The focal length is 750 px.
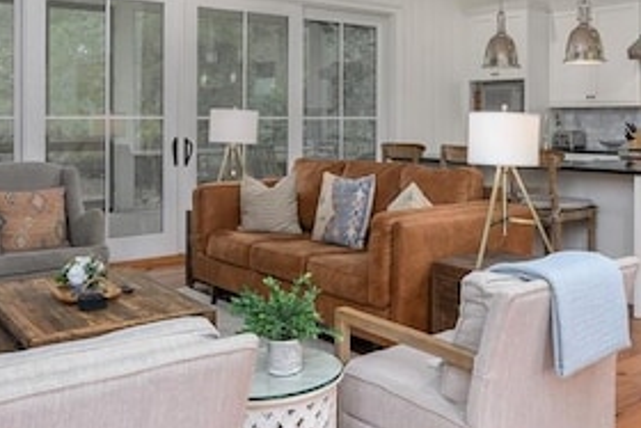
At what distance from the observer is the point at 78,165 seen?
6068 millimetres

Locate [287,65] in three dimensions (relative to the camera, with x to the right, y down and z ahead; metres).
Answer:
(-0.29, -1.37, 6.91)

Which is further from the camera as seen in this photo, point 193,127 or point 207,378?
point 193,127

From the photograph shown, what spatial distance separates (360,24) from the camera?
7359 mm

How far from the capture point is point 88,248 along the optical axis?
488 centimetres

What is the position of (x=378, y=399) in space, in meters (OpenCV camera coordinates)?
(0.19, 0.56, 2.40)

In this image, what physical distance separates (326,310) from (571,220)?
5.46 feet

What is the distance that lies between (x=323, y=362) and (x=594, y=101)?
564 centimetres

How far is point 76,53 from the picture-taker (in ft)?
19.5

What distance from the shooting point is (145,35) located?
20.4 ft

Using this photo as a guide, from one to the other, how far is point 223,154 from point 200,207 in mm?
1613

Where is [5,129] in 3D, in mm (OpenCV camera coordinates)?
(-2175, -634, 5760)

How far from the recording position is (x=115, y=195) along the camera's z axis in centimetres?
625

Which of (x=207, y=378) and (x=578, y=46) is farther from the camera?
(x=578, y=46)

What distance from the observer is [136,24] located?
6.15 metres

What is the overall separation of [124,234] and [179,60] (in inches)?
56.6

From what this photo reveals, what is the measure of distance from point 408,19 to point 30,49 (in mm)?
3518

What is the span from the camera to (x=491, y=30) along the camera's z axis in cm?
769

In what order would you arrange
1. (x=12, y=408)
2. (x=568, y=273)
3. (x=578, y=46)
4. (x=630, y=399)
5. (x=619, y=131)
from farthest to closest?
(x=619, y=131), (x=578, y=46), (x=630, y=399), (x=568, y=273), (x=12, y=408)

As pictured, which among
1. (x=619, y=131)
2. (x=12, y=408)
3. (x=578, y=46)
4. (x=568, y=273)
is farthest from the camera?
(x=619, y=131)

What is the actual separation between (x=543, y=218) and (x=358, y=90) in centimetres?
339

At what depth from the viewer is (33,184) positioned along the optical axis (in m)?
5.20

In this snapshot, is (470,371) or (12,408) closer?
(12,408)
